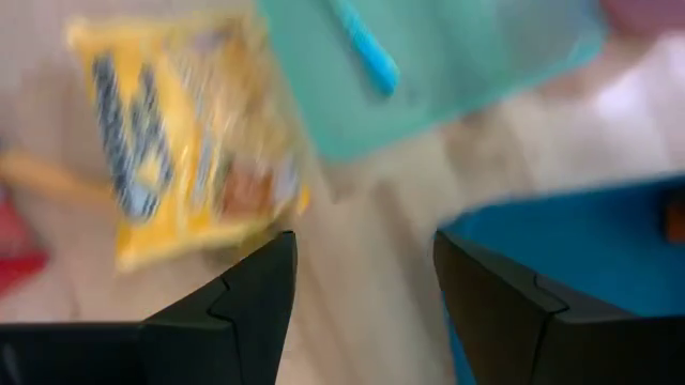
Q: Could you estimate how far the spot at pixel column 275, row 260 is from the camera, in mm?
A: 82 mm
Q: How much farther into the scene does the spot at pixel column 563, row 63 lie than the spot at pixel column 249, row 150, in mm?
A: 75 mm
Q: For this image, determine the depth of the spot at pixel column 131, row 76. In mm, please.
A: 196 mm
Q: Between the spot at pixel column 389, row 290 and the spot at pixel column 605, row 87, which is nearer the lens?
A: the spot at pixel column 389, row 290
Q: What's the camera depth reading for the spot at pixel column 514, row 117, in mm?
A: 265 mm
Q: Estimate the real-world distance between the spot at pixel column 275, row 260 and the spot at pixel column 389, row 290. In mm, please.
A: 172 mm
